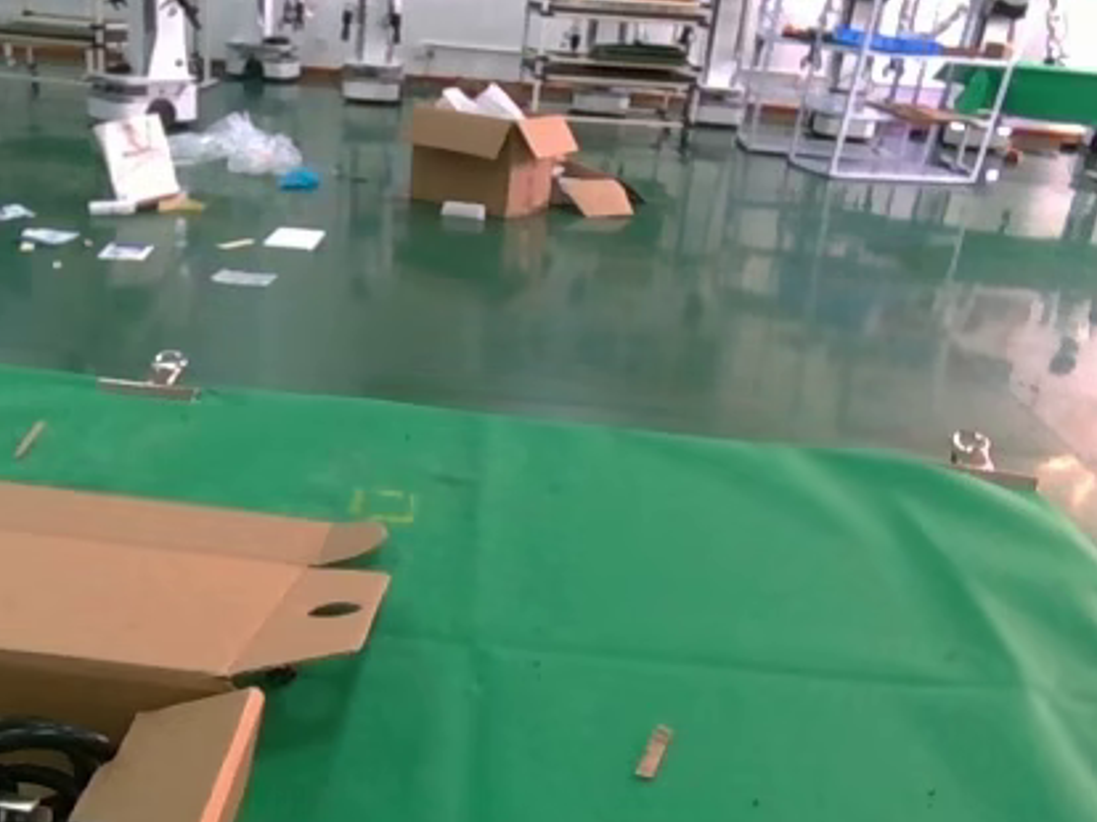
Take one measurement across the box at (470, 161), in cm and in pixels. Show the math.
Real size ≈ 56.0 cm
Endpoints: (412, 156), (552, 169)
Apparent size = √((552 − 412)² + (169 − 156)²) = 141 px
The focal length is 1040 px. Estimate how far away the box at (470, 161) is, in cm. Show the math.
Distance from the camera = focal length × real size ÷ apparent size = 1040 × 56.0 ÷ 141 = 413.0 cm
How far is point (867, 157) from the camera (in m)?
4.97
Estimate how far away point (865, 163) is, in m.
4.91
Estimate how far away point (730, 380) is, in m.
2.83
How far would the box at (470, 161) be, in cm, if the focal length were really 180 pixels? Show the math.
Distance from the camera = focal length × real size ÷ apparent size = 180 × 56.0 ÷ 141 = 71.5 cm
